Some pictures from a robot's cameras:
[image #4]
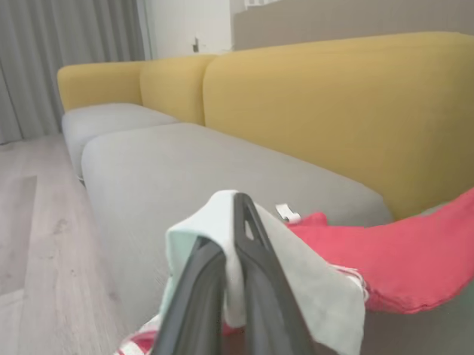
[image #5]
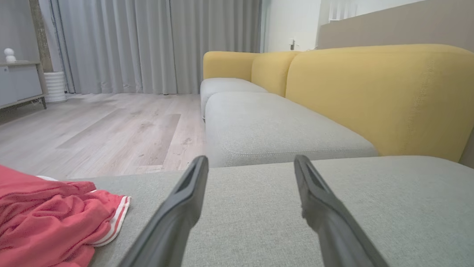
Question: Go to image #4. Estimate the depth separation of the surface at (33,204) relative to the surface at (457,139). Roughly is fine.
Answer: 787 millimeters.

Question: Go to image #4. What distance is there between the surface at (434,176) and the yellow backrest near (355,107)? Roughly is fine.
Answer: 239 millimeters.

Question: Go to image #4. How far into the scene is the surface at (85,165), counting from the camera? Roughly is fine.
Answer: 1092 millimeters.

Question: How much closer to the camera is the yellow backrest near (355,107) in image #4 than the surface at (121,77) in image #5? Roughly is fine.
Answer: 2659 millimeters.

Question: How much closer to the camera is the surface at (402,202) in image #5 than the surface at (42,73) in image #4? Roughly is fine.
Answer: 2419 millimeters.

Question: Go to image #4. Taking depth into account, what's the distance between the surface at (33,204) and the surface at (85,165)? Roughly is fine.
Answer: 578 millimeters.

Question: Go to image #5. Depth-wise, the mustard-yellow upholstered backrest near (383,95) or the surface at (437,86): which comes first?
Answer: The surface at (437,86).

